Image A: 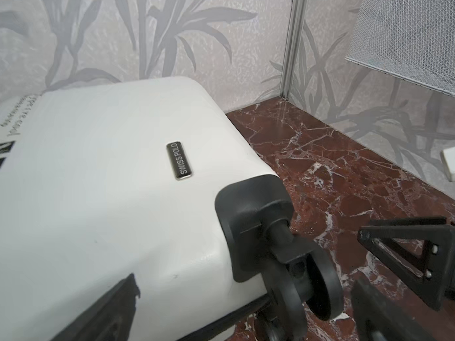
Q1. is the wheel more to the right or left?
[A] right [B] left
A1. [A]

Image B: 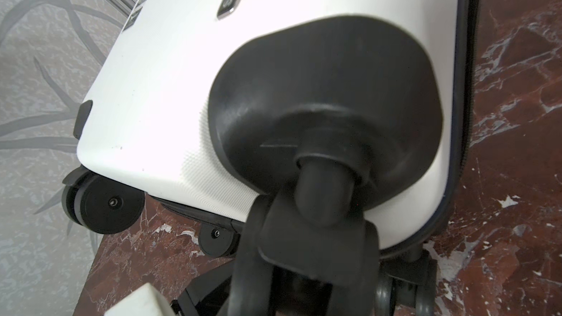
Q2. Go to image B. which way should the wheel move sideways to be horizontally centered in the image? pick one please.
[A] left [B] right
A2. [B]

